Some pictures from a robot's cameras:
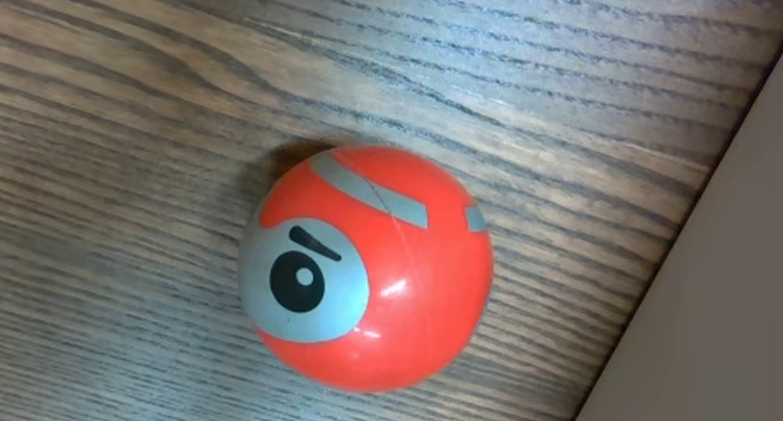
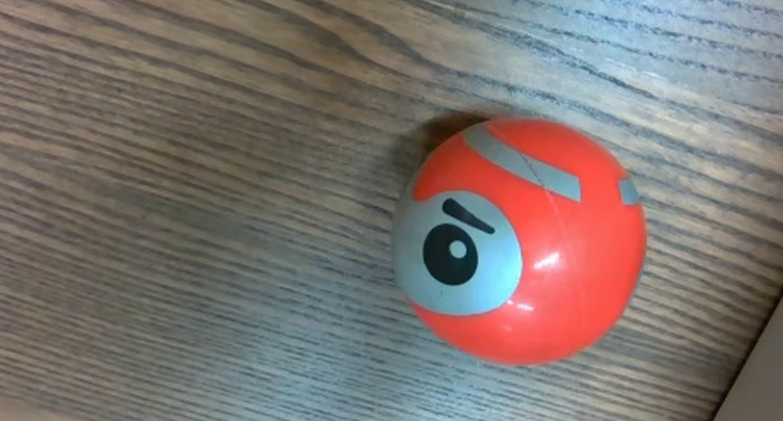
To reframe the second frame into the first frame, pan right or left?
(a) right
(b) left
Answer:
a
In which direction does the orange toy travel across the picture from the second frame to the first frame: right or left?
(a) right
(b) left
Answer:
b
